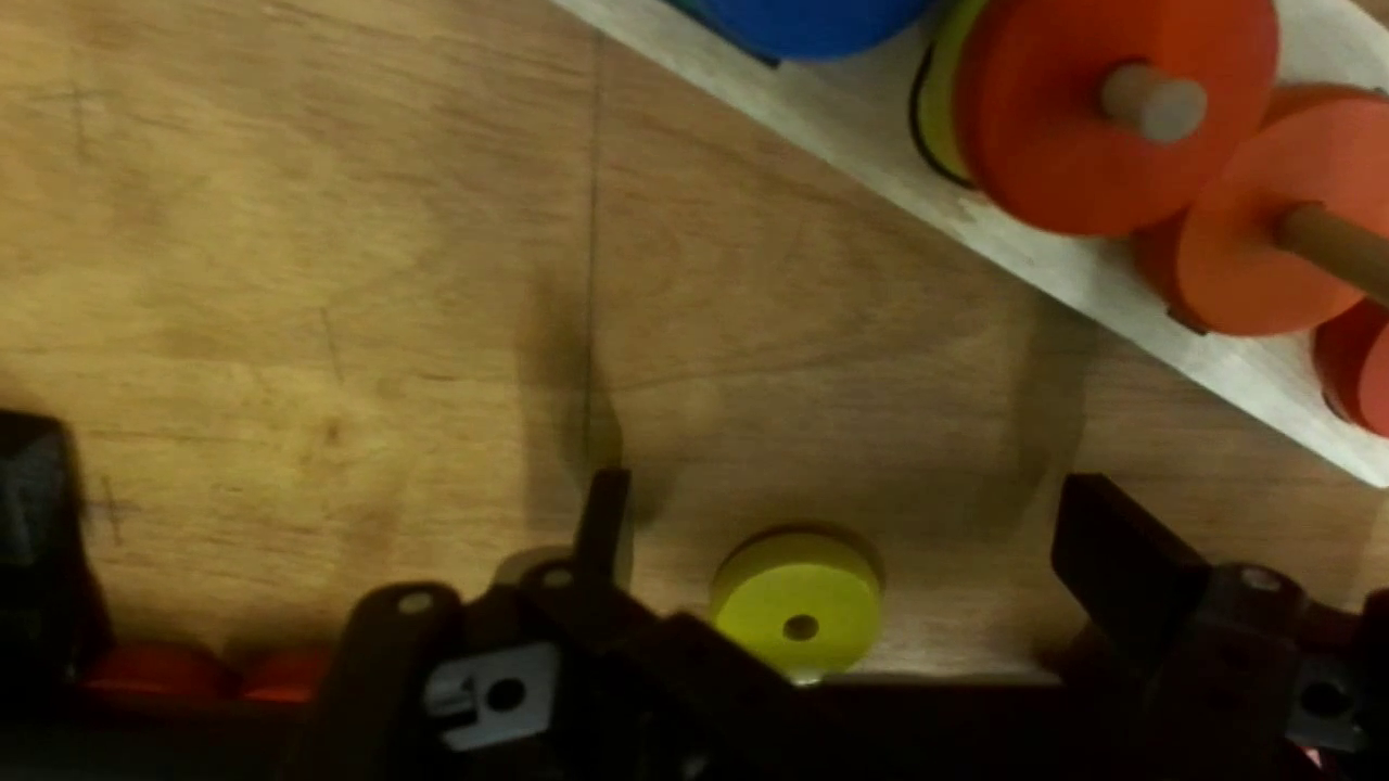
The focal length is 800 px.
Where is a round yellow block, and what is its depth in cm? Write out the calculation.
Location: (801, 606)
Endpoints: (734, 549), (874, 643)
Apparent size = √((874 - 734)² + (643 - 549)²) = 169 px
True size ≈ 3.8 cm
Distance = focal length × true size / apparent size = 800 × 3.8 / 169 = 18.0 cm
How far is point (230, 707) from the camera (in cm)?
17.3
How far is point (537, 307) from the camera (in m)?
0.144
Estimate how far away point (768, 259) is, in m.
0.140
